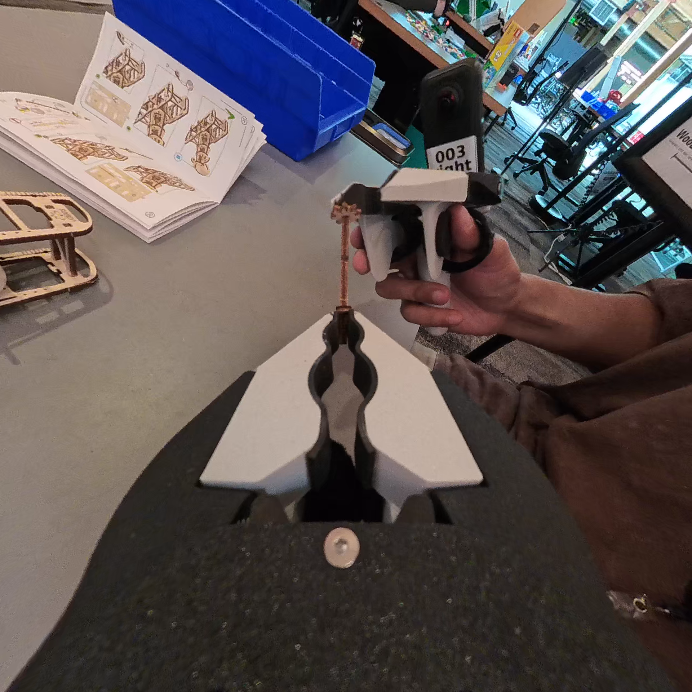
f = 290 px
**Question:** Depth to the blue bin at 262,67, please.
**Answer:** 332 mm.

**Question:** So how far away from us is the grey table at 168,337 in this picture?
**Answer:** 209 mm.

**Question:** Camera-to-thin wooden rod at 344,262 range?
**Answer:** 145 mm.

**Question:** Please determine how far apart the small wooden gear at 346,213 and the thin wooden rod at 344,262 are.
**Answer:** 23 mm.

**Question:** I'm trying to tell which is farther from the camera, the spot at 115,43 or the small wooden gear at 346,213.
**Answer:** The spot at 115,43.

**Question:** Tell me the distance from the viewpoint to the open instruction booklet at 131,123.
**Answer:** 284 mm.

**Question:** Which of the spot at 504,351 and the spot at 527,88 is at the greater distance from the camera?
**Answer:** The spot at 527,88.

**Question:** how far away is the open instruction booklet at 131,123 from the blue bin at 262,67
**Answer:** 160 mm.

